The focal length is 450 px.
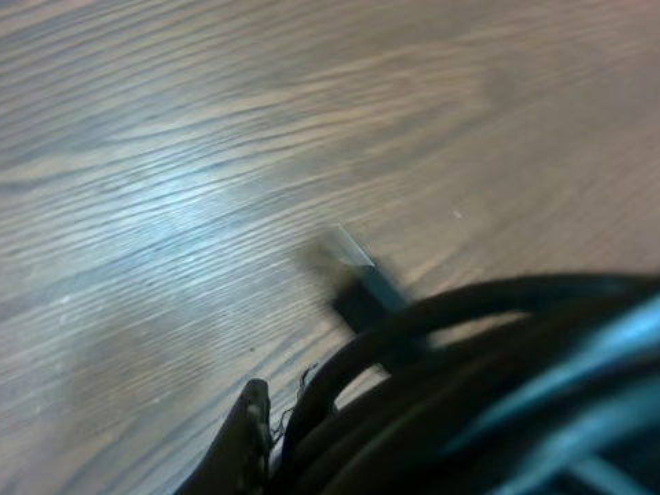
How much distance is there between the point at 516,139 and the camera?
40.0 centimetres

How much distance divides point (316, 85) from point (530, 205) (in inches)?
8.22

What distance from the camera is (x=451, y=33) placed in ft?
1.28

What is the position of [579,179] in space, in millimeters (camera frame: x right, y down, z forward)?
(226, -62, 423)

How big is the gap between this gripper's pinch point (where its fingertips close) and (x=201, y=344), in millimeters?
197

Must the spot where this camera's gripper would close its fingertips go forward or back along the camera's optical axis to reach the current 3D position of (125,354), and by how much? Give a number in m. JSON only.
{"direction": "forward", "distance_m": 0.163}

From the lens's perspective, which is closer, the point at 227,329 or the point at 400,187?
the point at 227,329

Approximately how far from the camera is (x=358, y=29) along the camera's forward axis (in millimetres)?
353

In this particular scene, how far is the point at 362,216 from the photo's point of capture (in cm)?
33.2

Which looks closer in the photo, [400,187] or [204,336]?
[204,336]

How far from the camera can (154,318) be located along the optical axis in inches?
10.51

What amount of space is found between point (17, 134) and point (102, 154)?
0.159 feet

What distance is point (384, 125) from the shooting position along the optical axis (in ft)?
1.15

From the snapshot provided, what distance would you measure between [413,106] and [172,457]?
0.30 metres

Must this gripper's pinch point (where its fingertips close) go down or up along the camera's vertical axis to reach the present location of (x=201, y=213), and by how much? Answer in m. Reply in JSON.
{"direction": "up", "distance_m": 0.056}

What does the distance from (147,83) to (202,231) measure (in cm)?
10.4

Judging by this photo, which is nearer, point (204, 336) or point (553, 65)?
point (204, 336)

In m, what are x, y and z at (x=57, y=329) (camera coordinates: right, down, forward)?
(-0.158, 0.047, 0.245)

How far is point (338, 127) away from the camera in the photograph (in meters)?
0.33

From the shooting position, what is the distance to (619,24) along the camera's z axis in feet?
1.56

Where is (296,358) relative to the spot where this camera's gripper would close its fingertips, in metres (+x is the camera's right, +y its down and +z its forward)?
(-0.015, 0.040, 0.204)

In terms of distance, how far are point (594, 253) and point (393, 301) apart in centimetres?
21.0

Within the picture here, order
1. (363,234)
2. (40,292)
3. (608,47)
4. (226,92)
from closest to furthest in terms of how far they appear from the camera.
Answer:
1. (40,292)
2. (226,92)
3. (363,234)
4. (608,47)

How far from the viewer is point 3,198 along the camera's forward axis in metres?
0.24

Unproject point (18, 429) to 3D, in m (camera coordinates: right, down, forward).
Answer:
(-0.172, 0.101, 0.232)

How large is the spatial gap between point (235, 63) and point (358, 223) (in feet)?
0.47

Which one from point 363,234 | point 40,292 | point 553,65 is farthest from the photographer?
point 553,65
